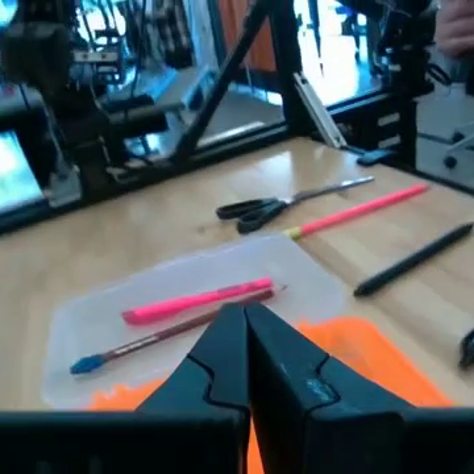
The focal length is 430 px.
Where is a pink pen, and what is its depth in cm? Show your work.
Position in the image: (157, 311)
Endpoints: (125, 320), (271, 281)
Span in the image = √((271 - 125)² + (320 - 281)²) = 151 px
True span ≈ 13.6 cm
Depth = focal length · true span / span in the image = 430 · 13.6 / 151 = 38.7 cm
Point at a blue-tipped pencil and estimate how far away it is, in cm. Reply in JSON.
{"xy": [95, 361], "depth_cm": 34.6}
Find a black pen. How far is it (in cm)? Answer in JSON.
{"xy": [452, 237], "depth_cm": 38.1}
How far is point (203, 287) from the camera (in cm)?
40.9
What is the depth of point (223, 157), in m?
0.744
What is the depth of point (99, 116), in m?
0.650
